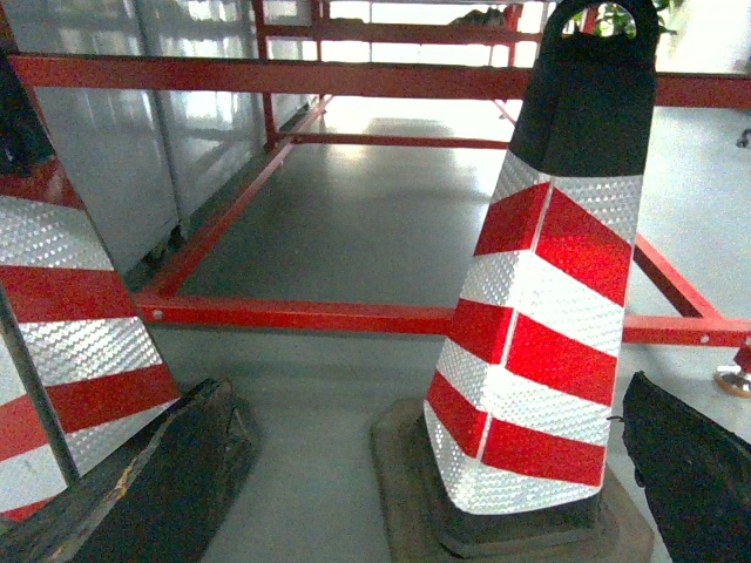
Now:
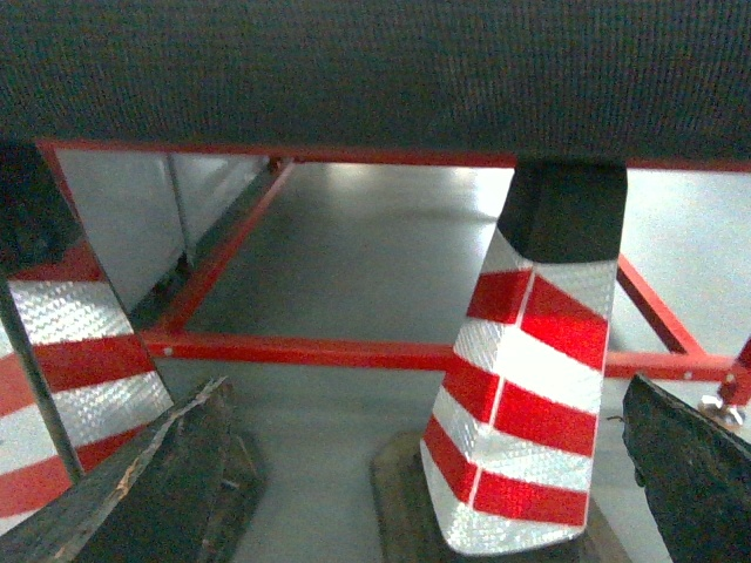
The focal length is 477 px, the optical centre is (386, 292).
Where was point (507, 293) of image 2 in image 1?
[521, 215]
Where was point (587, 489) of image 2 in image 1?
[604, 444]
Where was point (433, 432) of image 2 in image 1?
[437, 387]
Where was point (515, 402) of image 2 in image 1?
[529, 339]
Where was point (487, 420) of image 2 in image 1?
[498, 361]
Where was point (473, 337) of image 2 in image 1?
[482, 275]
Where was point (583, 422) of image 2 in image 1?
[602, 365]
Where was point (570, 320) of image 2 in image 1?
[591, 244]
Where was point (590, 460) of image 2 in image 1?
[609, 410]
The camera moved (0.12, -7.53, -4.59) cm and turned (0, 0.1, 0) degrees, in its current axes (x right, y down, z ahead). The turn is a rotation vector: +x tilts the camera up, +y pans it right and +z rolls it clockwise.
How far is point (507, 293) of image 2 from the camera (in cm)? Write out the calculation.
In image 1: (521, 215)
Lens distortion: small
With the camera's turn undone = (521, 215) rotated by (0, -0.1, 0) degrees = (520, 215)
Parallax in y = 215 - 293 = -78 px
Pixels from centre = 215 - 292 = -77 px
Depth = (focal length * move down - pixels from centre * move ahead) / parallax = (477 * (-7.53) - (-77) * (-4.59)) / (-78) = (-3591.81 - 353.43) / (-78) = -3945.24 / (-78) = 50.6 cm
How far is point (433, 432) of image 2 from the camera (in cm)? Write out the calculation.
In image 1: (437, 387)
Lens distortion: small
With the camera's turn undone = (437, 387) rotated by (0, -0.1, 0) degrees = (436, 387)
Parallax in y = 387 - 432 = -45 px
Pixels from centre = 387 - 292 = 95 px
Depth = (focal length * move down - pixels from centre * move ahead) / parallax = (477 * (-7.53) - 95 * (-4.59)) / (-45) = (-3591.81 - (-436.05)) / (-45) = -3155.76 / (-45) = 70.1 cm
